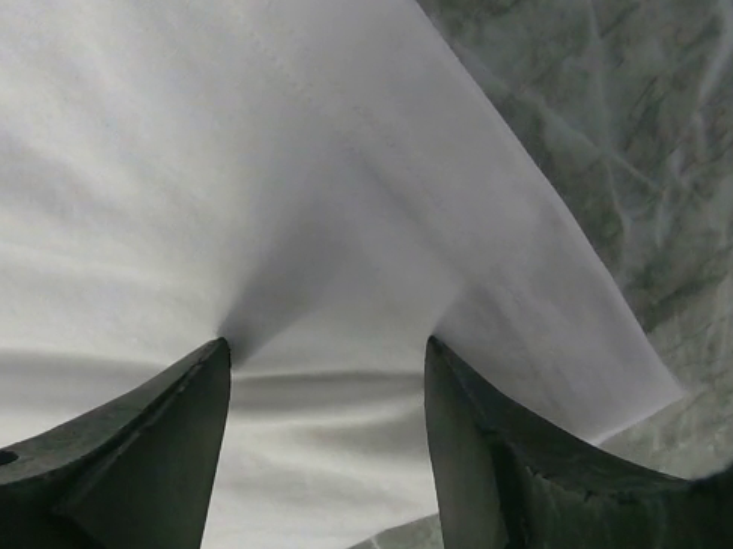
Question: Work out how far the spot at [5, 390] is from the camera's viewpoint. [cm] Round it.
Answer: 16 cm.

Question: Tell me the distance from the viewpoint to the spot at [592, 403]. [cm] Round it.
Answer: 16 cm.

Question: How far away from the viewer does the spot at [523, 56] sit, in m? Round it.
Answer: 0.11 m.

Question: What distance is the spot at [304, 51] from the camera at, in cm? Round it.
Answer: 11 cm.

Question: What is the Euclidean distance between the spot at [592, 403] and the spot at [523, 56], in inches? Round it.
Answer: 4 in.

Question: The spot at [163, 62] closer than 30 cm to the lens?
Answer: Yes.

